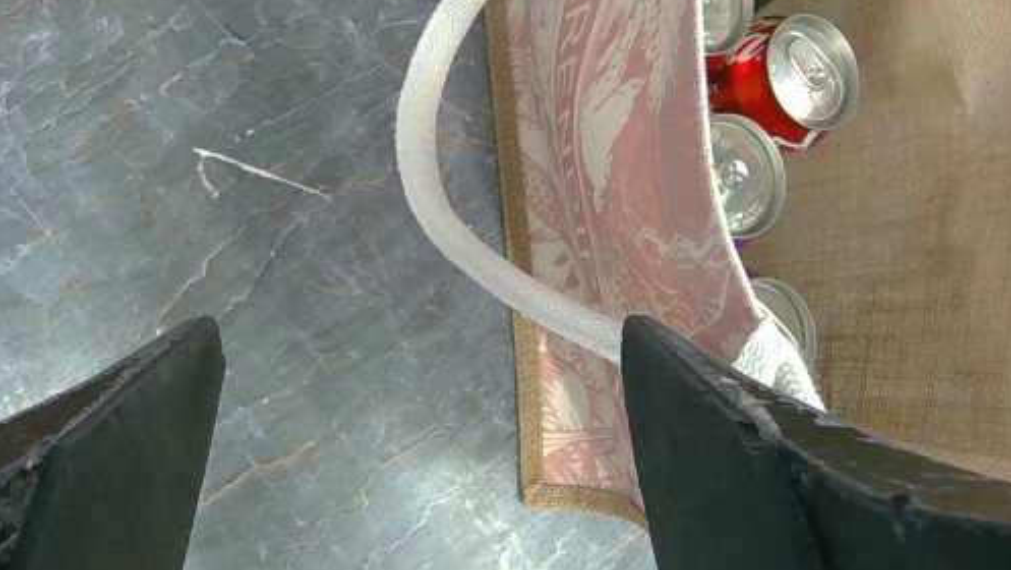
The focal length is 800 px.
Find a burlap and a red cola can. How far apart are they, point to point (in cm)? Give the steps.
Burlap: at (920, 233), depth ~ 35.5 cm
Red cola can: at (790, 76), depth ~ 35.1 cm
Difference across the image ~ 9.3 cm
Depth difference = 35.5 - 35.1 = 0.4 cm
Distance = sqrt(difference across the image**2 + depth difference**2) = sqrt(9.3**2 + 0.4**2) = 9.3 cm
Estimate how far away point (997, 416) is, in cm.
30.3
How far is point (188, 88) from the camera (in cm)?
37.8
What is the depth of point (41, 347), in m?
0.345
